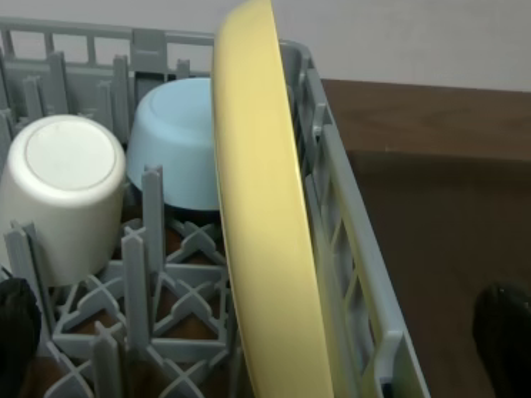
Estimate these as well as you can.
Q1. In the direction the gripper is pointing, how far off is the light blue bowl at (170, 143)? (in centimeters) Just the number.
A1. 19.5

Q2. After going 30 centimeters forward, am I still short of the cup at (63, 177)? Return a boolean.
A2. False

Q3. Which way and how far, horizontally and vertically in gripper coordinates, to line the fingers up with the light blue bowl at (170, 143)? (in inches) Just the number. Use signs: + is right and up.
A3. -2.0, -2.3

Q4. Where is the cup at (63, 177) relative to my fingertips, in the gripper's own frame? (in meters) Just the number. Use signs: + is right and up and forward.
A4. -0.092, -0.043, 0.126

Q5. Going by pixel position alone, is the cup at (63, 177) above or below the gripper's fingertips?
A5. Above

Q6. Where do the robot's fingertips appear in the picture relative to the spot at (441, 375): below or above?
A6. Above

